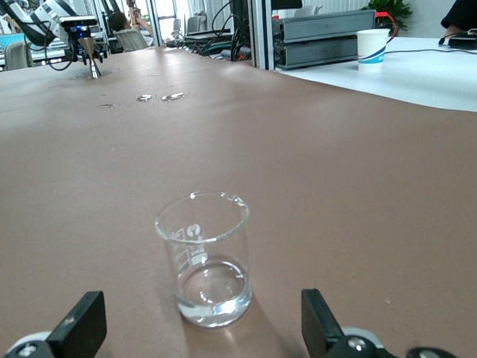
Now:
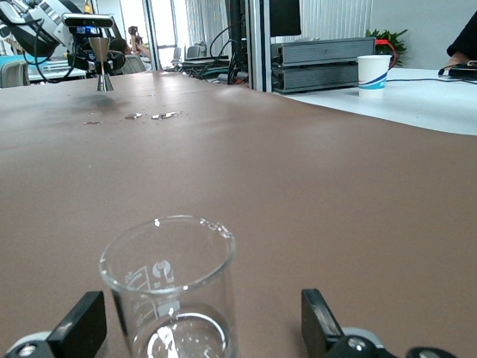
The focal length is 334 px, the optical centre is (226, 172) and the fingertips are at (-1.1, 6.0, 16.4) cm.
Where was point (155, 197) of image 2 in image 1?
[171, 176]
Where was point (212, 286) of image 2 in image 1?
[234, 241]
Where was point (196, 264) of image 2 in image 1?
[219, 225]
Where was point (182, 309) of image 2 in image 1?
[209, 259]
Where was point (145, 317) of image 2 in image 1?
[183, 265]
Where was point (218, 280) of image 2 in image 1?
[237, 237]
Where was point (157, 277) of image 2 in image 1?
[191, 236]
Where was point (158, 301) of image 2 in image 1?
[192, 253]
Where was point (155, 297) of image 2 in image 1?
[192, 247]
